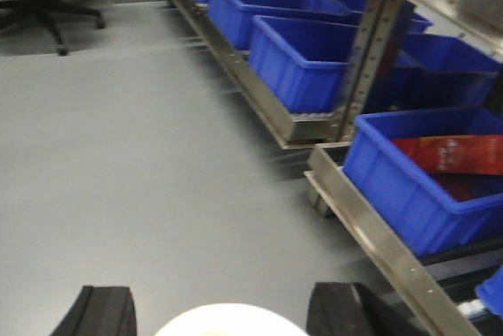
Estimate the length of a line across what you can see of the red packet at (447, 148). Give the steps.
Actual size ≈ 10.1 cm
Opposite edges: (447, 135), (447, 172)
Size in the image = 172 - 135 = 37 px
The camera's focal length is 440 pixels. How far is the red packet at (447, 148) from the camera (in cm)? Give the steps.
Depth = focal length × actual size / size in the image = 440 × 10.1 / 37 = 120.1 cm
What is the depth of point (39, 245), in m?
1.37
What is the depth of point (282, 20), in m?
1.69
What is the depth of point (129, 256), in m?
1.36
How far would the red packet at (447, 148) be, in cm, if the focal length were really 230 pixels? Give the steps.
Depth = focal length × actual size / size in the image = 230 × 10.1 / 37 = 62.8 cm
